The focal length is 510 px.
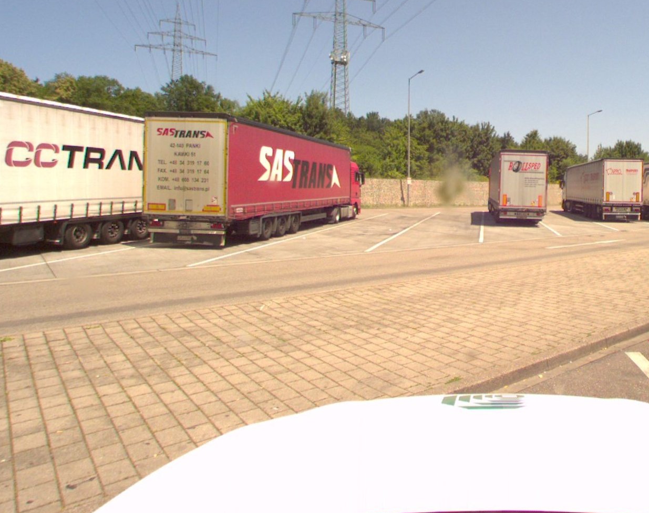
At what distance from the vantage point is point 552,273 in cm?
889

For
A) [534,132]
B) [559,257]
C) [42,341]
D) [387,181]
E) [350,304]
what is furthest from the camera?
[534,132]

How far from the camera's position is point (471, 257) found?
43.1 ft

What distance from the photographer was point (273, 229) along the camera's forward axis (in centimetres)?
1979

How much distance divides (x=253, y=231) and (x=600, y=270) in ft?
39.6

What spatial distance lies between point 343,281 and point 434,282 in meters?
1.96

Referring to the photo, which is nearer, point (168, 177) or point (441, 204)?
point (168, 177)

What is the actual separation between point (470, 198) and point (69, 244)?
137 ft

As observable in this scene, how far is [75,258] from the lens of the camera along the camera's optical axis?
51.7 feet

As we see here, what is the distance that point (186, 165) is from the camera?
16.7 meters

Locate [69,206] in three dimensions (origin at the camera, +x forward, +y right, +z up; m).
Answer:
(16.84, -6.70, 1.47)

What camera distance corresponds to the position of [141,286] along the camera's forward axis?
1074cm

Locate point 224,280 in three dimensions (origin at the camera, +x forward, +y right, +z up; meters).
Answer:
(10.88, -1.73, -0.43)

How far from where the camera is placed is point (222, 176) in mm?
16115

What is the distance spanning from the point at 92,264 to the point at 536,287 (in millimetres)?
10911

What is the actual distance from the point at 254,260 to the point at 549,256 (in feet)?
25.7

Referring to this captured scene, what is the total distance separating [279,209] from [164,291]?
415 inches

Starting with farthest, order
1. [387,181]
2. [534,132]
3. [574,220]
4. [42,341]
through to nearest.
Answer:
[534,132], [387,181], [574,220], [42,341]

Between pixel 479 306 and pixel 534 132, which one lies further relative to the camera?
pixel 534 132

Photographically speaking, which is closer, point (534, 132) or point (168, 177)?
point (168, 177)

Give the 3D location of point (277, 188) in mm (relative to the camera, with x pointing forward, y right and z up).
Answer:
(19875, -1501, 2459)

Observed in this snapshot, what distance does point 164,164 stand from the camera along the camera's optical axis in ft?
55.3

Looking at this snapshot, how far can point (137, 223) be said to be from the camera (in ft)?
64.6
